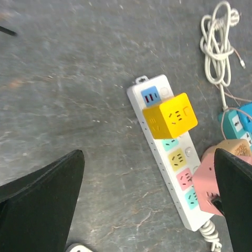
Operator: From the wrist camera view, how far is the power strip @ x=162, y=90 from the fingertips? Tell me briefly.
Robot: About 11.2 in.
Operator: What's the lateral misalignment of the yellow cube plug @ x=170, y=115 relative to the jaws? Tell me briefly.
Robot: My estimate is 1.3 in to the right.
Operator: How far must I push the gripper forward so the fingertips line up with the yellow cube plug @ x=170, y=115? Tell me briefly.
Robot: The yellow cube plug @ x=170, y=115 is 6.2 in ahead.
